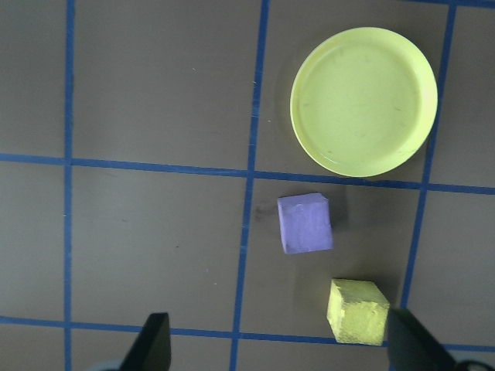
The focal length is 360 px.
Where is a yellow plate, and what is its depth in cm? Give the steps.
Position in the image: (363, 97)
Edge pixels: (363, 28), (363, 176)
Apparent span = 176 - 28 = 148 px
True span ≈ 18.3 cm
Distance = focal length · true span / apparent span = 360 · 18.3 / 148 = 44.5 cm
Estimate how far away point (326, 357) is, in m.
0.530
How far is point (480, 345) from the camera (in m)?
0.528
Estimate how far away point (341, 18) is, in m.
0.446
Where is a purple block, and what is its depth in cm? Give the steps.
Position in the image: (305, 212)
Edge pixels: (280, 226), (330, 220)
Apparent span = √((330 - 280)² + (226 - 220)²) = 50 px
True span ≈ 6.1 cm
Distance = focal length · true span / apparent span = 360 · 6.1 / 50 = 43.9 cm
